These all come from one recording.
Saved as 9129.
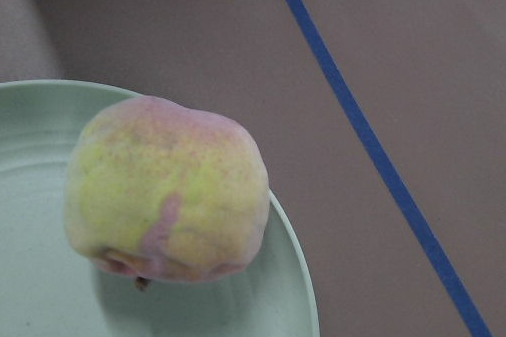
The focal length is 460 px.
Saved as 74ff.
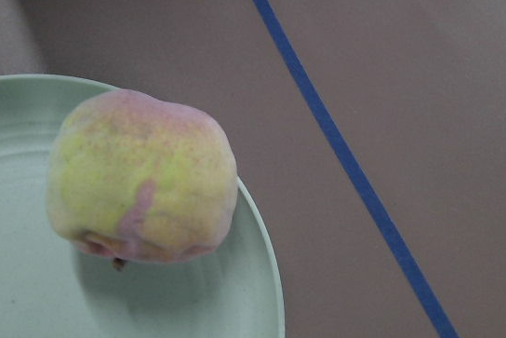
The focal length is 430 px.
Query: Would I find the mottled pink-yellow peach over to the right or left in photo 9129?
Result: Left.
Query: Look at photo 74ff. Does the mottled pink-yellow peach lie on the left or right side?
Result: Left.
